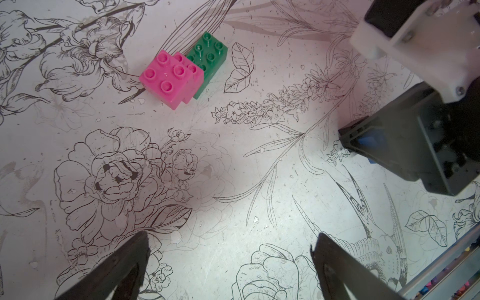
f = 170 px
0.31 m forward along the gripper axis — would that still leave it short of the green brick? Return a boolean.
false
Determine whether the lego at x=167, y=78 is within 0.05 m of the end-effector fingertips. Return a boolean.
false
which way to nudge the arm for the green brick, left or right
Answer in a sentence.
In the photo, the green brick is found to the left of the gripper.
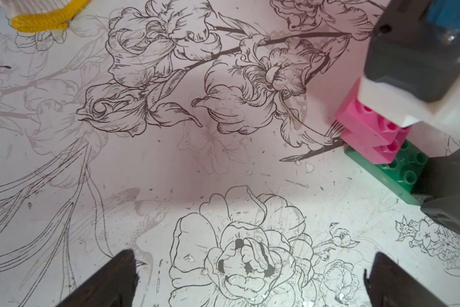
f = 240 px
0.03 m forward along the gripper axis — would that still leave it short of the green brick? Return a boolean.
true
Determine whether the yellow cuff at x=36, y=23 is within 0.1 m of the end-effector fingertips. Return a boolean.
false
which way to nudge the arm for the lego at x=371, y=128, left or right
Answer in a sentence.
In the photo, the lego at x=371, y=128 is found to the right of the gripper.
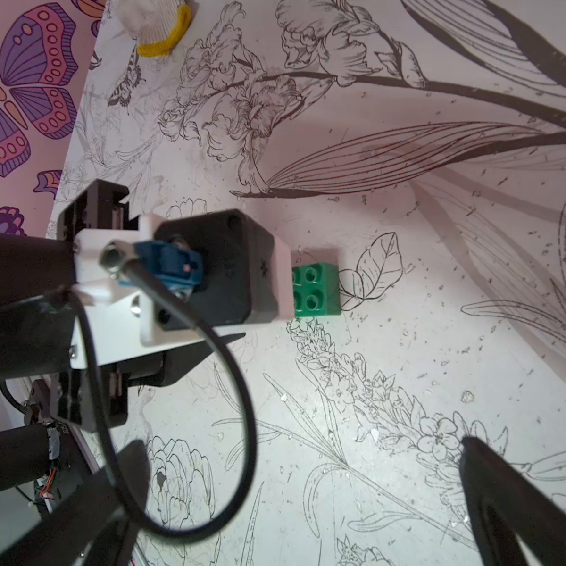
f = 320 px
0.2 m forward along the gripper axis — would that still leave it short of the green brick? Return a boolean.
false
